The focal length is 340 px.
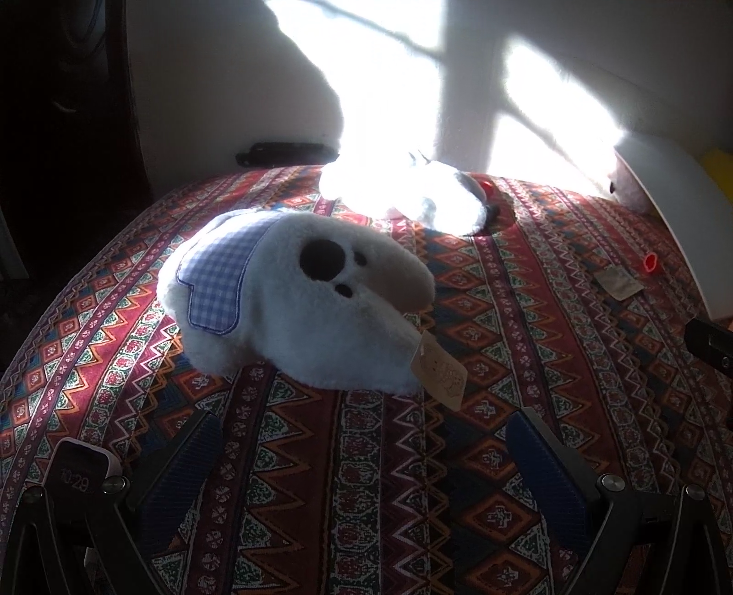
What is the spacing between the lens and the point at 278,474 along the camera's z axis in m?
0.184

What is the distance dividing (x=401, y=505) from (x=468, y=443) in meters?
0.061

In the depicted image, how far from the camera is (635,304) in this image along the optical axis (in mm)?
317

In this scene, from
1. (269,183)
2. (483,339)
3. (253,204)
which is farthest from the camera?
(269,183)

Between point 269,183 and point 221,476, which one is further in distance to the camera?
point 269,183

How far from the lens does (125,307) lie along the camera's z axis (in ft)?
0.966

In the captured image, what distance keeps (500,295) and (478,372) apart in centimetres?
10.7

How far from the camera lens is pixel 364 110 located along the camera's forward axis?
61.8 cm

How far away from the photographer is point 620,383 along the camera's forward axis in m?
0.231

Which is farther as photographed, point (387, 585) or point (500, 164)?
point (500, 164)

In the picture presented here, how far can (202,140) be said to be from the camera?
0.662 meters

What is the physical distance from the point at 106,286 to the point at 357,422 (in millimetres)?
337

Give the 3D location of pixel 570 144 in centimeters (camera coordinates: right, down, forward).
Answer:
(45.6, -36.4, 60.3)

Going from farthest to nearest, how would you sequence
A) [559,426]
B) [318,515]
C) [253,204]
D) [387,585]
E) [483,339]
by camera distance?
[253,204]
[483,339]
[559,426]
[318,515]
[387,585]

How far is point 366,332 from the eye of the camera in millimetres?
199

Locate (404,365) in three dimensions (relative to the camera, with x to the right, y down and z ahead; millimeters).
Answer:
(22, 35, 201)

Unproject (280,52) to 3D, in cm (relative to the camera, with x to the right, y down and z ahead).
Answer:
(-17.6, -52.3, 54.1)

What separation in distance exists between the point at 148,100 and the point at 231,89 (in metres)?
0.238

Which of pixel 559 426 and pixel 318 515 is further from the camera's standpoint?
pixel 559 426

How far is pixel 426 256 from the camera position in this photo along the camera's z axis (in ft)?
1.217

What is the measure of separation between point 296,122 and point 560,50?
595mm

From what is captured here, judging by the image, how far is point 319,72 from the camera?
56.9cm

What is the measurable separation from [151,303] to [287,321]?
7.96 inches
